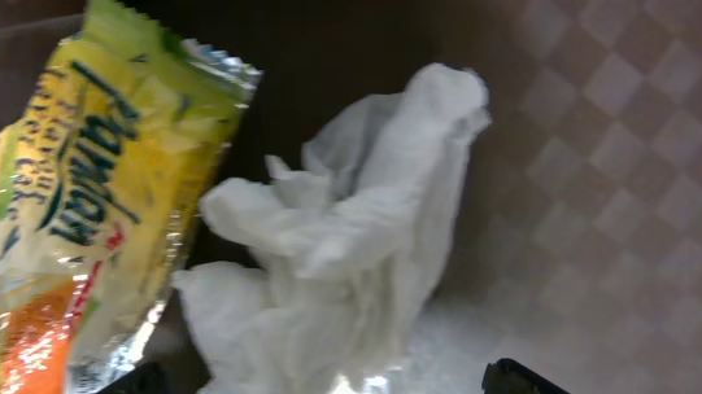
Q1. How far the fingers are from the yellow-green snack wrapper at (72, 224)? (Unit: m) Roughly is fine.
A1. Looks like 0.07m.

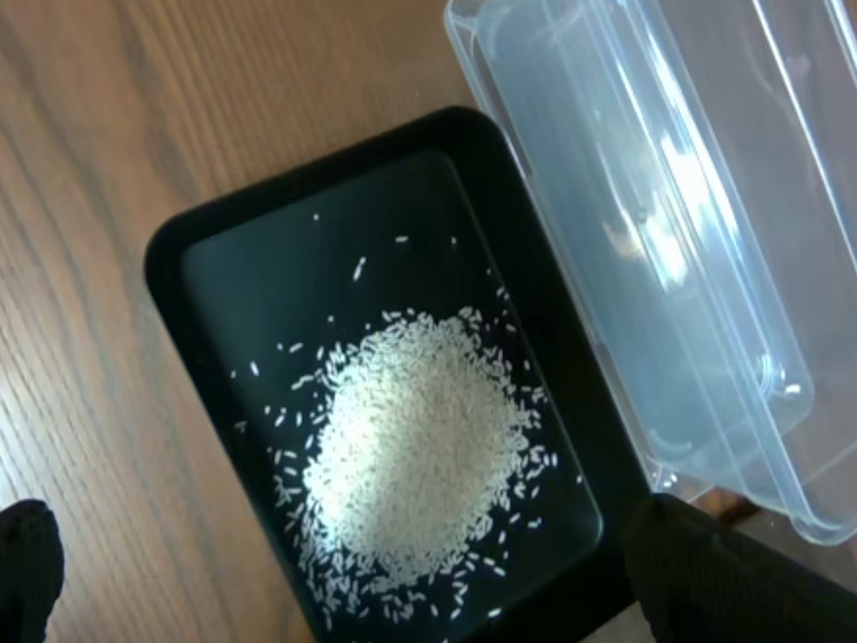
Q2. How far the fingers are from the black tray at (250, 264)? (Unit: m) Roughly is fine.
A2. Looks like 0.23m.

